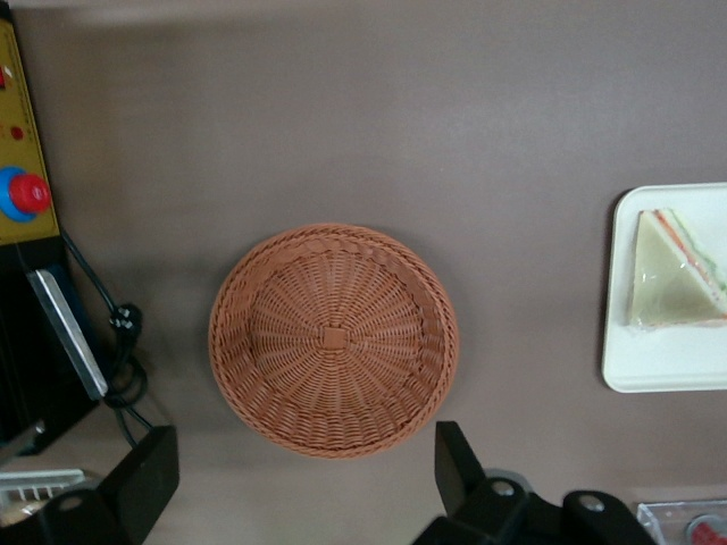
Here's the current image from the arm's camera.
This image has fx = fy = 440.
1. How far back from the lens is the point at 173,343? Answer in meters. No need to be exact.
0.57
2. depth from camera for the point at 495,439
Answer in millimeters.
600
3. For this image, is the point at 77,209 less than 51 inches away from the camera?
Yes
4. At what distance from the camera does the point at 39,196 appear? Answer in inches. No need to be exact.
19
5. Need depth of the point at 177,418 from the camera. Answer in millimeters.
599
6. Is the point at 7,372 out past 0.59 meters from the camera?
No
